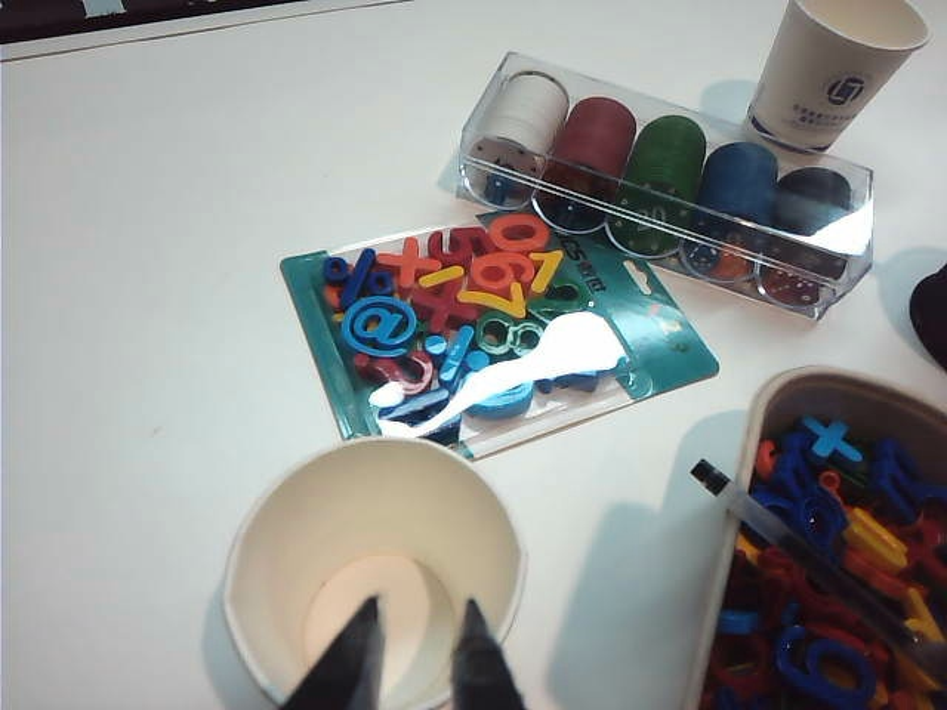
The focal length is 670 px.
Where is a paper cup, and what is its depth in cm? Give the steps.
Position in the image: (268, 511)
Edge pixels: (228, 563), (523, 583)
Apparent span = √((523 - 228)² + (583 - 563)²) = 296 px
Real span ≈ 7.4 cm
Distance from the camera = focal length · real span / apparent span = 670 · 7.4 / 296 = 16.8 cm
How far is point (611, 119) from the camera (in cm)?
35.5
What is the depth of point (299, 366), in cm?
29.7
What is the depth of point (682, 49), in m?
0.47
